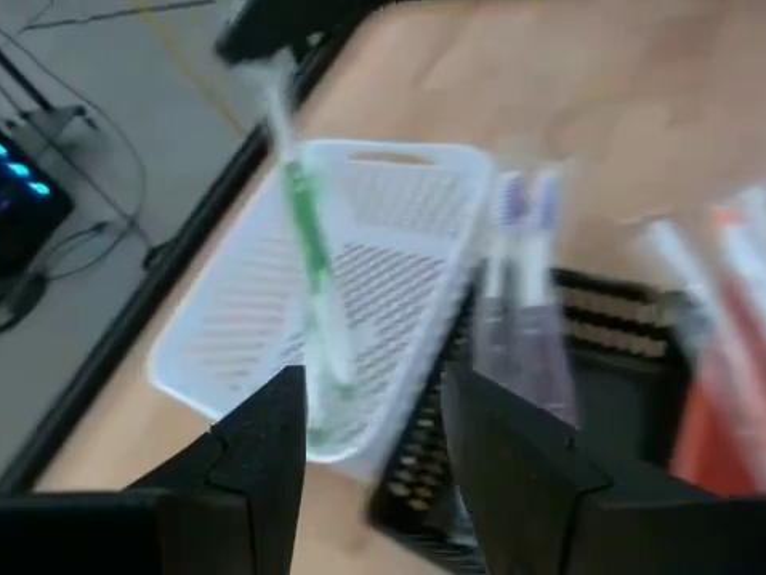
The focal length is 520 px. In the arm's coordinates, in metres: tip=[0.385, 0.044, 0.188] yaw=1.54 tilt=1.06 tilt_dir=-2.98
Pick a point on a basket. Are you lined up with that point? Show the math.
Basket: pixel (406, 191)
Spot straight below the gripper: (474, 566)
Error right in the image ≈ 0.000 m
Error up in the image ≈ 0.211 m
Image right, in the arm's axes = (cos(yaw), sin(yaw)) = (cos(1.54), sin(1.54)) = (0.031, 1.000)
Image up, in the arm's axes = (-sin(yaw), cos(yaw)) = (-1.000, 0.031)
Move = error right * image right + error up * image up = 0.000 * (0.031, 1.000) + 0.211 * (-1.000, 0.031) = (-0.211, 0.007) m
New position = tip + move = (0.385, 0.044) + (-0.211, 0.007) = (0.174, 0.051) m
Distance to move = sqrt((-0.211)^2 + 0.007^2) = 0.211 m
Lined up (within 0.02 m)? 0.211 >= 0.02, so no
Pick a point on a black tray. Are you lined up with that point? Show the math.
Black tray: pixel (630, 365)
Spot straight below the gripper: (474, 566)
Error right in the image ≈ 0.098 m
Error up in the image ≈ 0.087 m
Image right, in the arm's axes = (cos(yaw), sin(yaw)) = (cos(1.54), sin(1.54)) = (0.031, 1.000)
Image up, in the arm's axes = (-sin(yaw), cos(yaw)) = (-1.000, 0.031)
Move = error right * image right + error up * image up = 0.098 * (0.031, 1.000) + 0.087 * (-1.000, 0.031) = (-0.084, 0.101) m
New position = tip + move = (0.385, 0.044) + (-0.084, 0.101) = (0.301, 0.145) m
Distance to move = sqrt((-0.084)^2 + 0.101^2) = 0.131 m
Lined up (within 0.02 m)? 0.131 >= 0.02, so no
